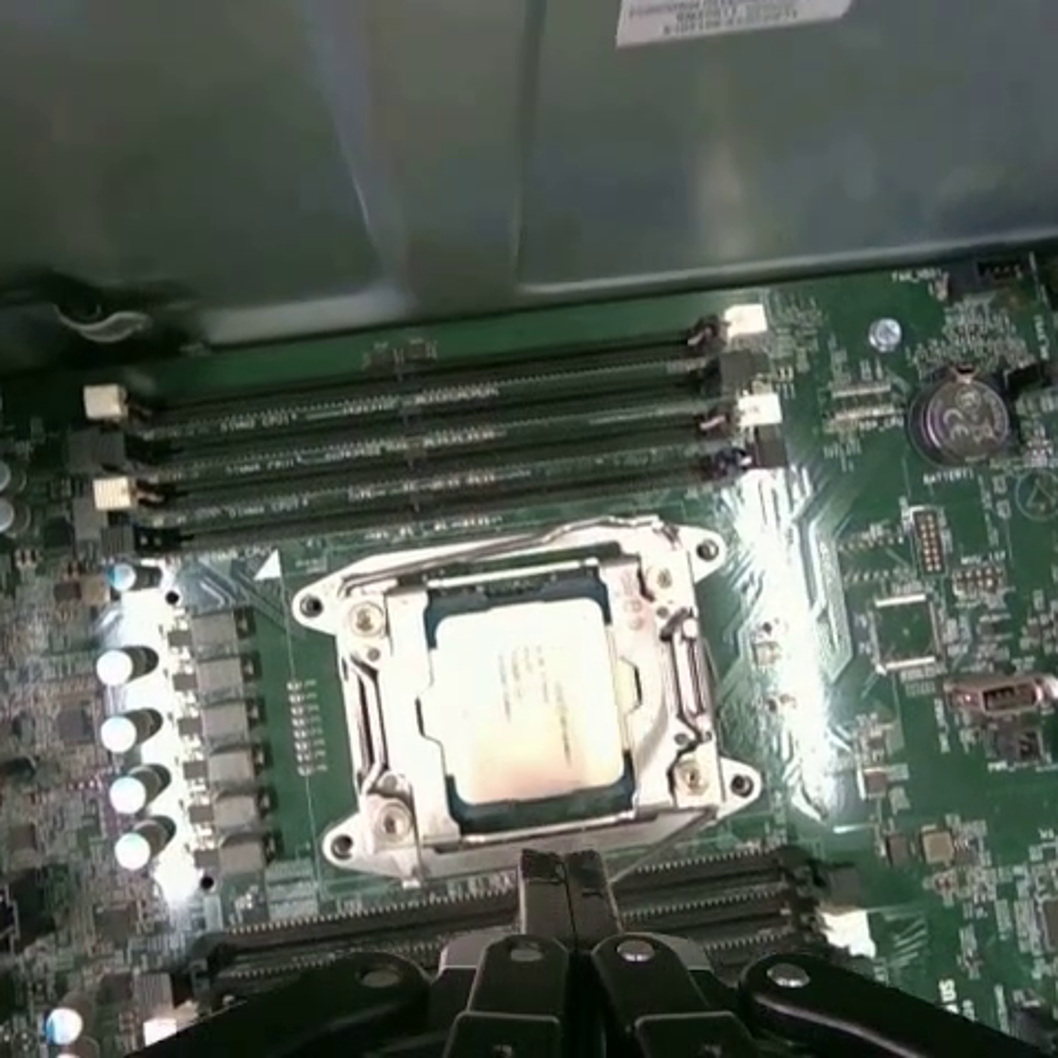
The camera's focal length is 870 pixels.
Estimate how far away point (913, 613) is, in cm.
21.0
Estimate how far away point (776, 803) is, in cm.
20.6
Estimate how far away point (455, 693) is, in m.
0.197
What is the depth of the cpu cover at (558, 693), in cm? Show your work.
Physical size ~ 8.4 cm
Edge pixels: (347, 722), (710, 674)
Size in the image = sqrt((710 - 347)**2 + (722 - 674)**2) = 366 px
Distance = focal length * physical size / size in the image = 870 * 8.4 / 366 = 20.0 cm
